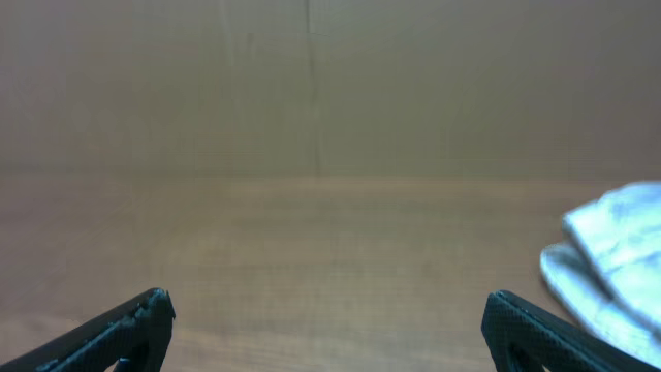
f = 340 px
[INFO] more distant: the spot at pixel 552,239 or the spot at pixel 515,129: The spot at pixel 515,129
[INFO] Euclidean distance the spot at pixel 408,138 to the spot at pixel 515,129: 7 inches
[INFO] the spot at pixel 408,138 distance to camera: 23 inches
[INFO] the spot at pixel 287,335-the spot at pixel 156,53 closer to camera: The spot at pixel 287,335
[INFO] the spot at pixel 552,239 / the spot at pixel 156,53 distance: 27 inches
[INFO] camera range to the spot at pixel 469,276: 15 inches
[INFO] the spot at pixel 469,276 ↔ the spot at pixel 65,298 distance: 18 inches
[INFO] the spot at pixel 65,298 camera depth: 15 inches
